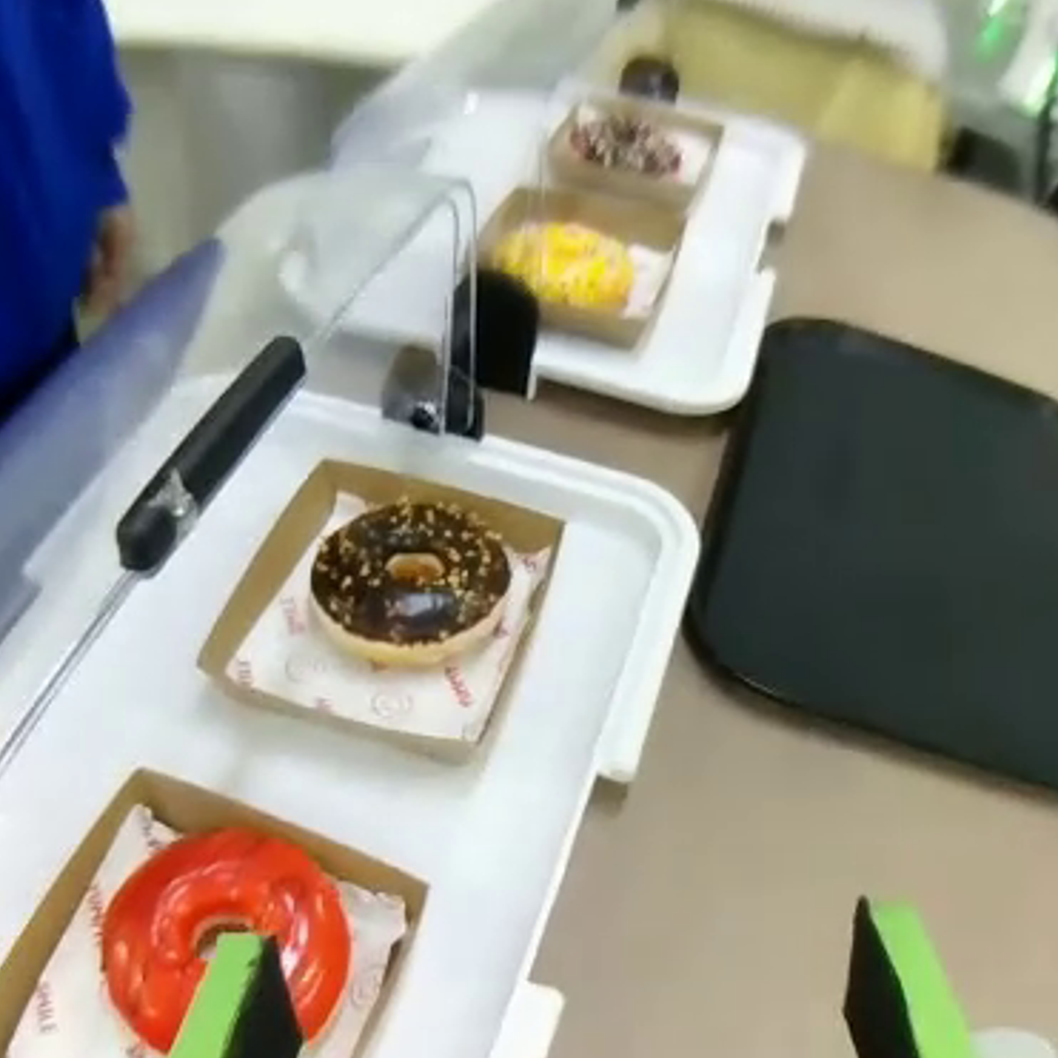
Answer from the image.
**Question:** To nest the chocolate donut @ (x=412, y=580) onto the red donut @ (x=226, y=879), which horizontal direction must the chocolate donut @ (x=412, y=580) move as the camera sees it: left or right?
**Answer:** Left

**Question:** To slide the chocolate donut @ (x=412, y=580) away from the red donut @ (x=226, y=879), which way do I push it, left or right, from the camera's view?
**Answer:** Right

